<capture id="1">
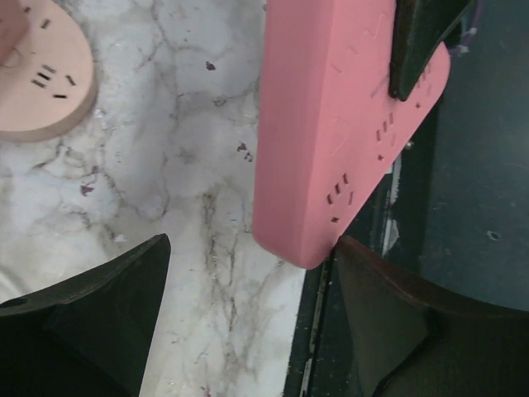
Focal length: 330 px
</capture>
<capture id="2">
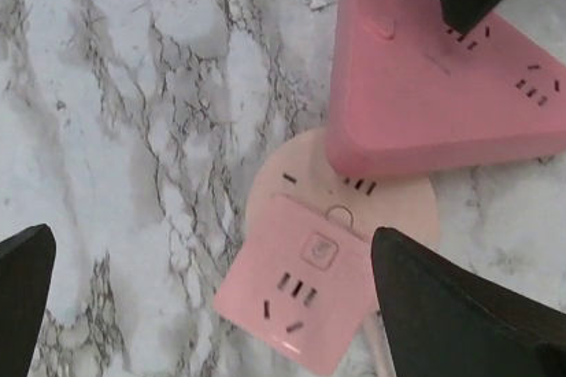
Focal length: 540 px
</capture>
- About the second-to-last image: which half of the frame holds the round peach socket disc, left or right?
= left
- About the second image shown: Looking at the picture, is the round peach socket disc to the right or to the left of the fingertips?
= right
